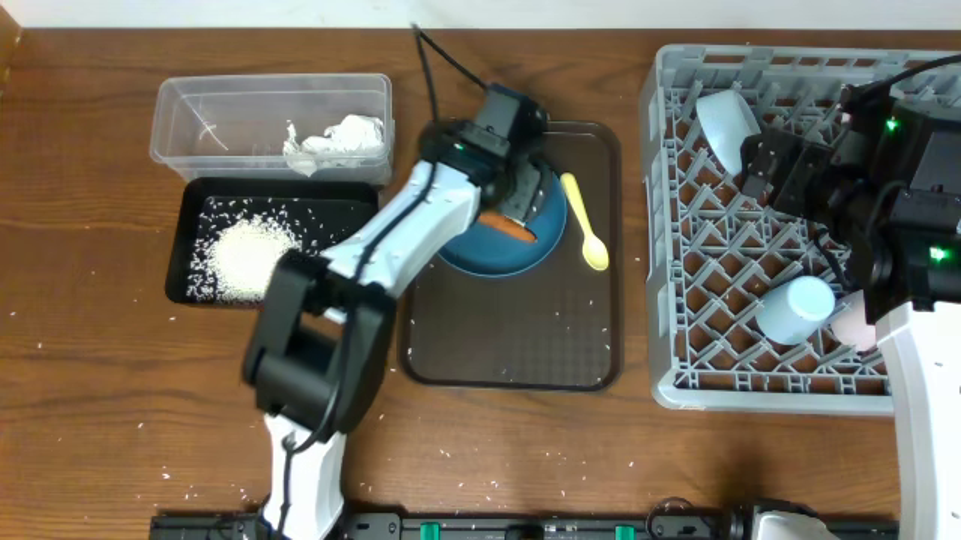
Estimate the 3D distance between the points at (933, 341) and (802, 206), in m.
0.214
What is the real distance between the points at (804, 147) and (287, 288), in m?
0.454
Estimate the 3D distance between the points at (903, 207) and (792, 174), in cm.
12.2
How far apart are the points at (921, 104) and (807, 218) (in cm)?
13.8
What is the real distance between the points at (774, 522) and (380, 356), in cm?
41.8
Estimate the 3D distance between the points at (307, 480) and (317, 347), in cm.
14.4
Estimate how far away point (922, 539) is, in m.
0.413
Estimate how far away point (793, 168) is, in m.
0.609
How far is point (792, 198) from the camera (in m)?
0.624
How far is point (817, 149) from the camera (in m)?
0.601
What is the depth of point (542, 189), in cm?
84.0
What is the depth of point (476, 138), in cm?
70.2
